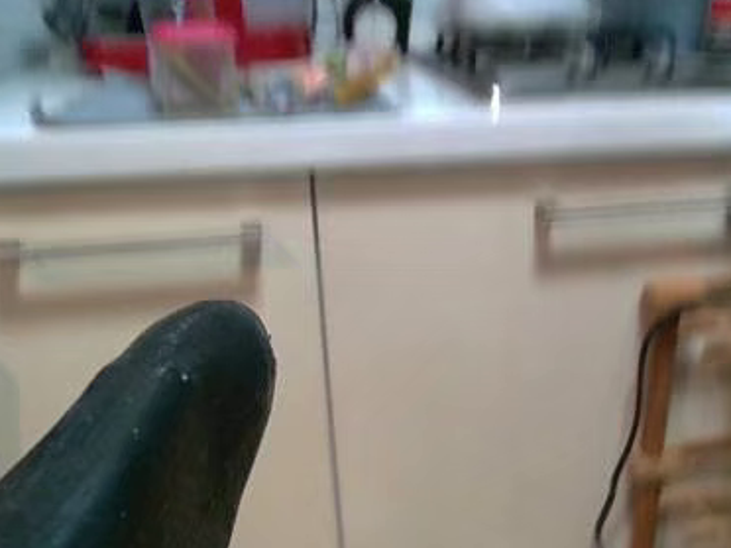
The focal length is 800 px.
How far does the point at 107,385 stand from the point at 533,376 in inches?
27.33

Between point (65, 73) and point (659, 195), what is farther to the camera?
point (65, 73)

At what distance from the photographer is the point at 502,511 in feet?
2.621

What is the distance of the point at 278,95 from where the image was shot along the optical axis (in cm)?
64.7

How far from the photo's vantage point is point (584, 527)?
2.690ft

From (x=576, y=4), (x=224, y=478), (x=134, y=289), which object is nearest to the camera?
(x=224, y=478)

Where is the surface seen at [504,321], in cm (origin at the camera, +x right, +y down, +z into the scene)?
(12.8, 4.4, 71.8)

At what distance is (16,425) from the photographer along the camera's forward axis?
0.695 metres

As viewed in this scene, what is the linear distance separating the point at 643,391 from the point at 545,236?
0.181 metres

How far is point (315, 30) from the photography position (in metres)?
1.039

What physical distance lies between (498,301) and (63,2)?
2.007 feet

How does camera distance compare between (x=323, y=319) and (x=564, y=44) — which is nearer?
(x=323, y=319)

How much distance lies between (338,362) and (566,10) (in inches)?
19.58

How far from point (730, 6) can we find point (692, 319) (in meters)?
0.493

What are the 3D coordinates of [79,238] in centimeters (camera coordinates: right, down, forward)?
(-21.8, -2.7, 64.6)

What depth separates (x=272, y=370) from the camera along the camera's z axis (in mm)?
107

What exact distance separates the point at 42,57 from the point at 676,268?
876 millimetres

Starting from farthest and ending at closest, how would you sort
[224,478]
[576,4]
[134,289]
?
[576,4]
[134,289]
[224,478]

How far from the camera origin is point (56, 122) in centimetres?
62.2

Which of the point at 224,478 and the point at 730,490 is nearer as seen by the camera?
the point at 224,478

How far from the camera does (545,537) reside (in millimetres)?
818

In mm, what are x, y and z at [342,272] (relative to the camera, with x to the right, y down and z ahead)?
(-17, -1, 688)

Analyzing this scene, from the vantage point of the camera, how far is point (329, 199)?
66.4 cm
